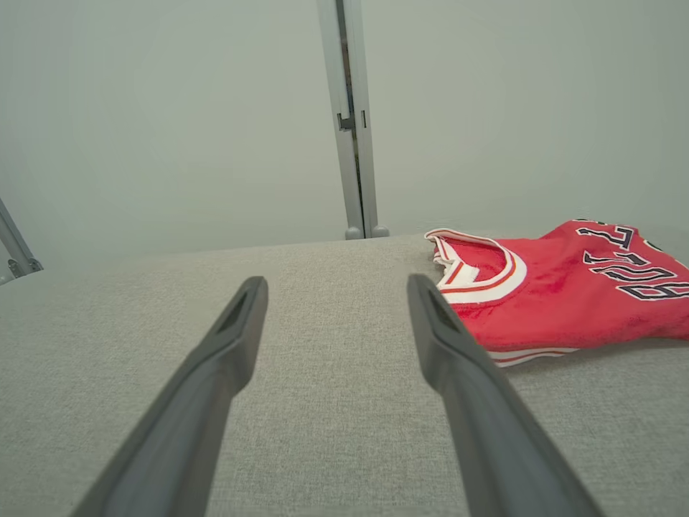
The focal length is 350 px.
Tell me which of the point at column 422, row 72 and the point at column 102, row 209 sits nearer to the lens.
the point at column 422, row 72

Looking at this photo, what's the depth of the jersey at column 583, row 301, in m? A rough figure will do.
0.28 m

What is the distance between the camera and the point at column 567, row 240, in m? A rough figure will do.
0.36 m

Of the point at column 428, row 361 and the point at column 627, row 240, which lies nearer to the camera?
the point at column 428, row 361

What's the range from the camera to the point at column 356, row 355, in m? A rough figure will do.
0.29 m

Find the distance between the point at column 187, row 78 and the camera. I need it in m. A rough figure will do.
0.74 m

